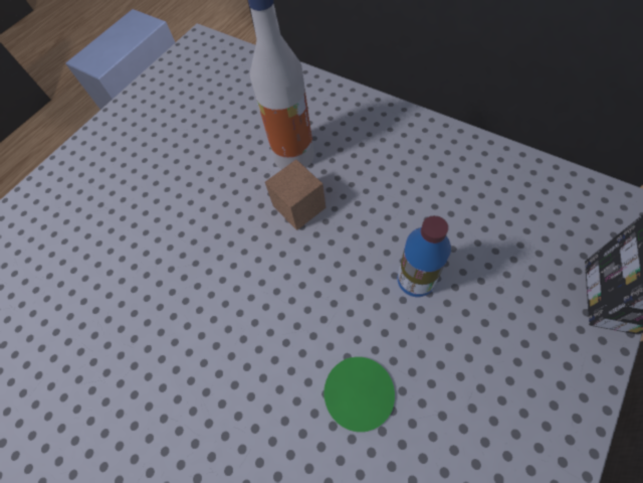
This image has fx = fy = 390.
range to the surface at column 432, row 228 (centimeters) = 46
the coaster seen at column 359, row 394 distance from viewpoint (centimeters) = 53
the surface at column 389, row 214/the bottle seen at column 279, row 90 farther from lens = surface at column 389, row 214
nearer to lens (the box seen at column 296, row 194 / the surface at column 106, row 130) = box seen at column 296, row 194
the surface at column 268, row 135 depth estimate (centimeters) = 65
